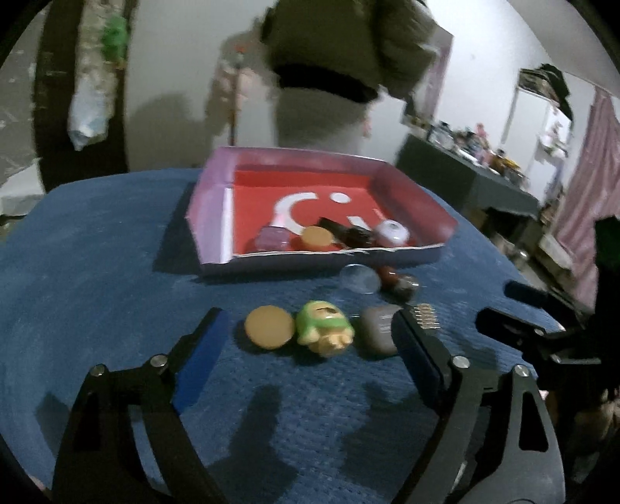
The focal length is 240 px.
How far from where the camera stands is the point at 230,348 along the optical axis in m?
0.167

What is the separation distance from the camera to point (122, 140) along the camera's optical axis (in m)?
0.966

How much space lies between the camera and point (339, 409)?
142 millimetres

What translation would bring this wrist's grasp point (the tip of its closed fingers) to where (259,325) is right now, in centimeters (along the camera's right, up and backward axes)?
(-3.6, -2.4, -4.2)

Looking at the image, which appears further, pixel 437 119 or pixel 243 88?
pixel 437 119

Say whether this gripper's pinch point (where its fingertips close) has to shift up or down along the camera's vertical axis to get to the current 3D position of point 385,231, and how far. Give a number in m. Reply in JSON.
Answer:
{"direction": "up", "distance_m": 0.056}

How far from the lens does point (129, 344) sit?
14.2 centimetres

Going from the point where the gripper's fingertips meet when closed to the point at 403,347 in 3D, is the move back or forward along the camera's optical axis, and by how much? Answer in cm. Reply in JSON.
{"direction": "back", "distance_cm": 3.6}

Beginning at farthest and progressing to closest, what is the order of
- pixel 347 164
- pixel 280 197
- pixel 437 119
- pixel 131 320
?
pixel 437 119
pixel 347 164
pixel 280 197
pixel 131 320

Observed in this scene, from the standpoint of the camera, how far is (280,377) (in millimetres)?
157

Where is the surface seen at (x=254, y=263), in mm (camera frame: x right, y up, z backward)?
(-48, -14, -210)

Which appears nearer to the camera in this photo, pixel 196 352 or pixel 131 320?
pixel 196 352

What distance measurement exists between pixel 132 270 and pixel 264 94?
1.259 m

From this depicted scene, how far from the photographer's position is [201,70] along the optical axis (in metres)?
0.922

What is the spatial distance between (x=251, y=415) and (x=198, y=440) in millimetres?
42

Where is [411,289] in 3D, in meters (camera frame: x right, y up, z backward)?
(0.105, -0.043, -0.225)

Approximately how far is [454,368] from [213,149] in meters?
1.457

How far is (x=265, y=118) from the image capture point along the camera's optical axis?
120.1 cm

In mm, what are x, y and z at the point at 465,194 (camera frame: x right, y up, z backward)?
(823, 281, -1035)

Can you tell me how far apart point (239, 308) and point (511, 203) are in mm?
1775

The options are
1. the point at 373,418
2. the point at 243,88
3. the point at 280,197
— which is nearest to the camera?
the point at 373,418

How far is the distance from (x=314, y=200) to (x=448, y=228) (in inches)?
8.31

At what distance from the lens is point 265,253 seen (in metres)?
0.202

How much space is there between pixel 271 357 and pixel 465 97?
6.993ft

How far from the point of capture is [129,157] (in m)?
1.090

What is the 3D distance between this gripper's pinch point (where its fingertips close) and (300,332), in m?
0.047

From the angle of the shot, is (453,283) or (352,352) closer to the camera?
(352,352)
